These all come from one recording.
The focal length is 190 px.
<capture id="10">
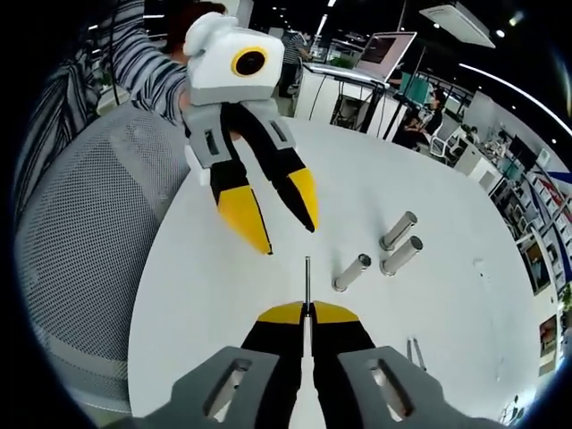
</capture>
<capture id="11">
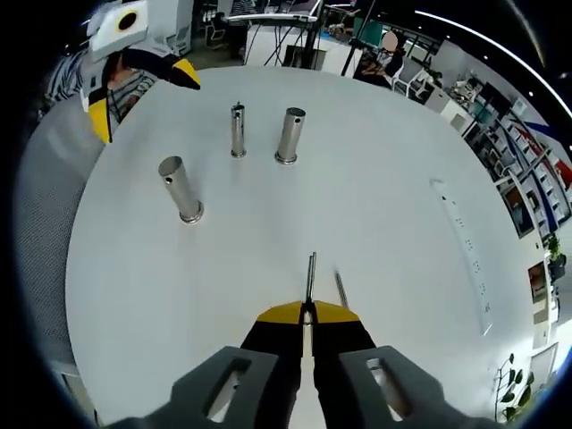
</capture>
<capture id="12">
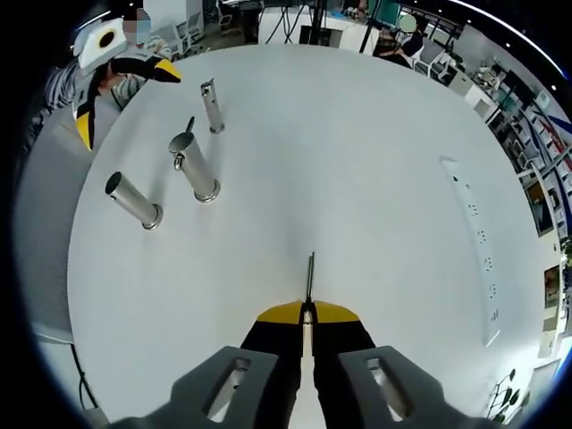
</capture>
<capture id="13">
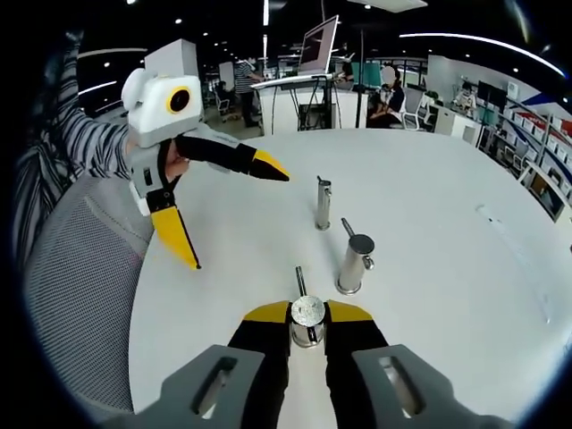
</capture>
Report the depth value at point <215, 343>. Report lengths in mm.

~131 millimetres

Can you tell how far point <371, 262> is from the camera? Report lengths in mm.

~122 millimetres

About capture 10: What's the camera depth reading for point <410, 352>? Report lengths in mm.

~153 millimetres

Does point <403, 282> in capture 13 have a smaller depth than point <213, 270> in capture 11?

nope

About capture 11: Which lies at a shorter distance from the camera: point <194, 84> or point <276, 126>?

point <194, 84>

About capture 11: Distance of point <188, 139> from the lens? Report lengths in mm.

~209 millimetres

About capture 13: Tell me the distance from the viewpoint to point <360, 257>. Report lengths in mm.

~127 millimetres

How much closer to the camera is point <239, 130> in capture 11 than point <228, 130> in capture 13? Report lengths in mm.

3158 millimetres

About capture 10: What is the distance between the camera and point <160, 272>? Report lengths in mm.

~166 millimetres

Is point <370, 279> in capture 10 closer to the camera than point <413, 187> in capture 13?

yep

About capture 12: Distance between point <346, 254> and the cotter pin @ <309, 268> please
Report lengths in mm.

~33 millimetres

